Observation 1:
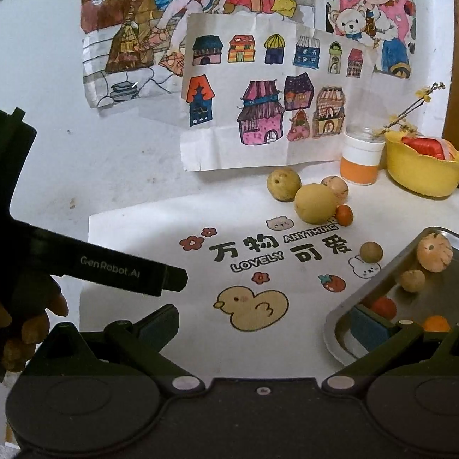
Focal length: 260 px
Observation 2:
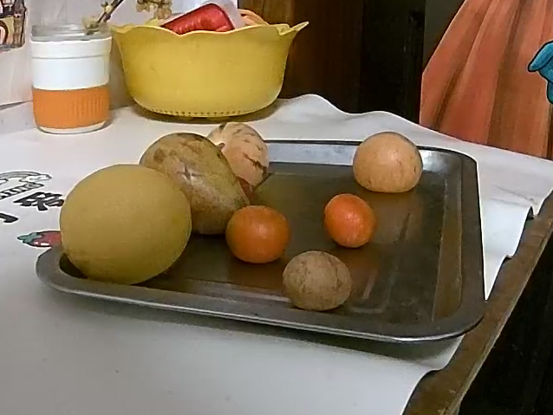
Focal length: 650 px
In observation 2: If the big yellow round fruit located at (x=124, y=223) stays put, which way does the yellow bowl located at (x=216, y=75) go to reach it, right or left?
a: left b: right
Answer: a
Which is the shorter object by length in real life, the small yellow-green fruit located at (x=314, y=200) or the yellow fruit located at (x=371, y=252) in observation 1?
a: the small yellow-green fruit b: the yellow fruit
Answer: b
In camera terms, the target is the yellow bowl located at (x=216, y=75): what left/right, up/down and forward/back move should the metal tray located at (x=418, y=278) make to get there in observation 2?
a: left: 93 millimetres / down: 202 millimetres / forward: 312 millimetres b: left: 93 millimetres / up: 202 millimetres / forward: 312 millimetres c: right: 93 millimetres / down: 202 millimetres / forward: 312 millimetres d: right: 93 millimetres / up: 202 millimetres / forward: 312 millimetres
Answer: b
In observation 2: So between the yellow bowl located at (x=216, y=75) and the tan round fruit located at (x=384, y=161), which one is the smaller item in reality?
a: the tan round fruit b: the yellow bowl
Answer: a
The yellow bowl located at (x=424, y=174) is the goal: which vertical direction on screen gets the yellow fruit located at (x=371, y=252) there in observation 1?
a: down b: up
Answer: b
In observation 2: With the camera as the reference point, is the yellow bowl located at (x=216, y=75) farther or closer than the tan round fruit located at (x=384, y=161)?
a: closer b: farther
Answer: b
